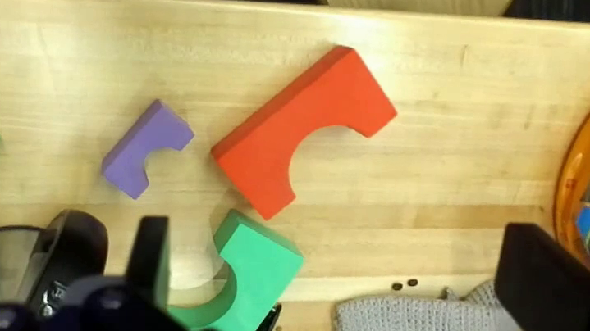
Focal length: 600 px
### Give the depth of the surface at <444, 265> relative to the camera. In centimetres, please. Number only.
66.3

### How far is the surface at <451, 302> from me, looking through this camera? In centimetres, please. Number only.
64.9

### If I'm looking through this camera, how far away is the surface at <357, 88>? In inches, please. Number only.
20.9

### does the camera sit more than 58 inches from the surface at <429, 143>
No.

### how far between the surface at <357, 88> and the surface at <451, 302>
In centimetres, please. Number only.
26.5

